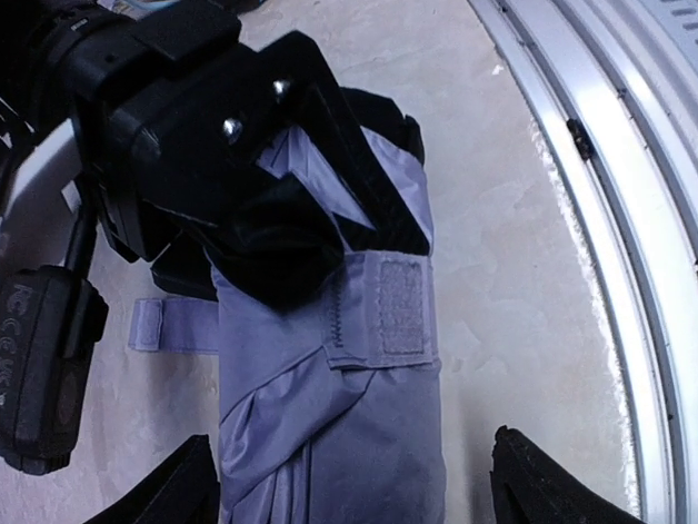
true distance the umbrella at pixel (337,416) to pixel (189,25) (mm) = 108
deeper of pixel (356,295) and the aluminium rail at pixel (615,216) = aluminium rail at pixel (615,216)
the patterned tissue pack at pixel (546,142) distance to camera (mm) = not in the image
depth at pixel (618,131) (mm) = 130
